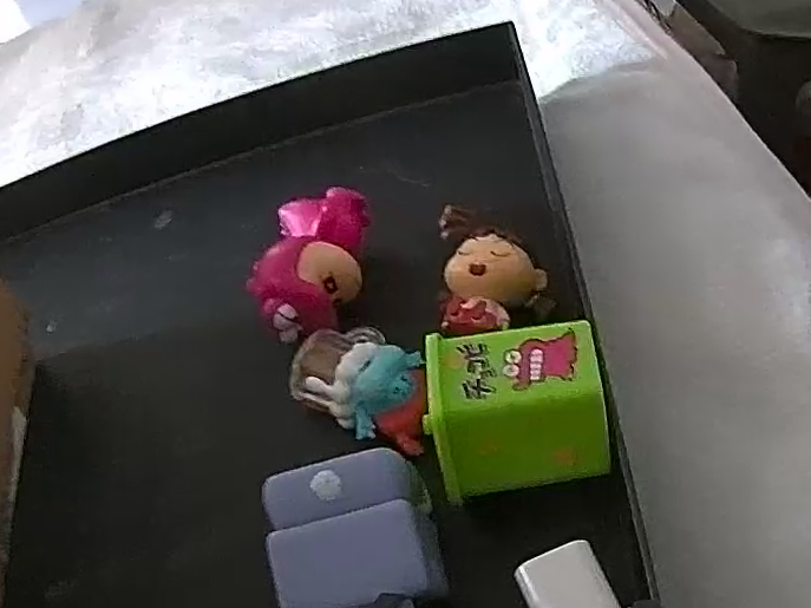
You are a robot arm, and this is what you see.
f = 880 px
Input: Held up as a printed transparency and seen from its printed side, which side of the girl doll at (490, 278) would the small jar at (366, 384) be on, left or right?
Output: left
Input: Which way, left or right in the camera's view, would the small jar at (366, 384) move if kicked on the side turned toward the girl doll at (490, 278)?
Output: left
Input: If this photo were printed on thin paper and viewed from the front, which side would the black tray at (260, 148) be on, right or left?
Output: left
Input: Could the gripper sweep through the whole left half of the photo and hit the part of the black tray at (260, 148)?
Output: yes
